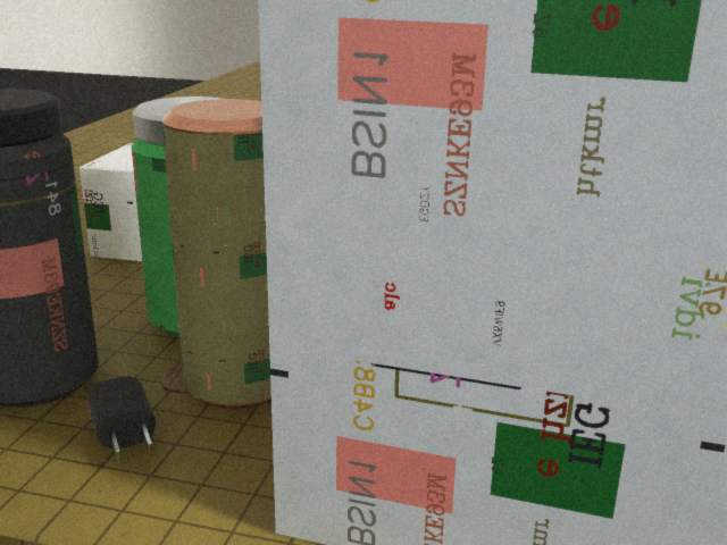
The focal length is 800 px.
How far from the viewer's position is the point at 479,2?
20.6 centimetres

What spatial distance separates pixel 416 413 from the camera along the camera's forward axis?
258mm

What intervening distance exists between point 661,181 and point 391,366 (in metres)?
0.098

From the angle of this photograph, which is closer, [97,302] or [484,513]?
[484,513]

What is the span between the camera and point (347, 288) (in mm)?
249

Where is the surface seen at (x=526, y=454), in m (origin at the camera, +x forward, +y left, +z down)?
(0.252, -0.051, 0.057)

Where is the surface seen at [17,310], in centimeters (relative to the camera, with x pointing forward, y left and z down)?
(34.8, 15.0, 1.7)

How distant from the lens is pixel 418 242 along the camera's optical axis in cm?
23.6

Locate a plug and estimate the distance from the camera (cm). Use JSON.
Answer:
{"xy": [122, 413], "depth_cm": 33.7}

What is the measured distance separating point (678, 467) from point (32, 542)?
0.225 meters

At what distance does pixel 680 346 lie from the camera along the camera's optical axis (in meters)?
0.225

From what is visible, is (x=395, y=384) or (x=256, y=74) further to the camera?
(x=256, y=74)

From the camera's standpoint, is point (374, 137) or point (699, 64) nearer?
point (699, 64)

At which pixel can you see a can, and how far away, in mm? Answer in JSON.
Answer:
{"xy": [219, 249], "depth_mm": 335}

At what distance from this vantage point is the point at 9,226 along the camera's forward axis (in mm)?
333

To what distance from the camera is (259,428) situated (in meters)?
0.359

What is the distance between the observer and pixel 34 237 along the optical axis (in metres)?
0.341

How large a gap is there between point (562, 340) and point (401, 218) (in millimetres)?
59

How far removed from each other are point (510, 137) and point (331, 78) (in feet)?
0.173
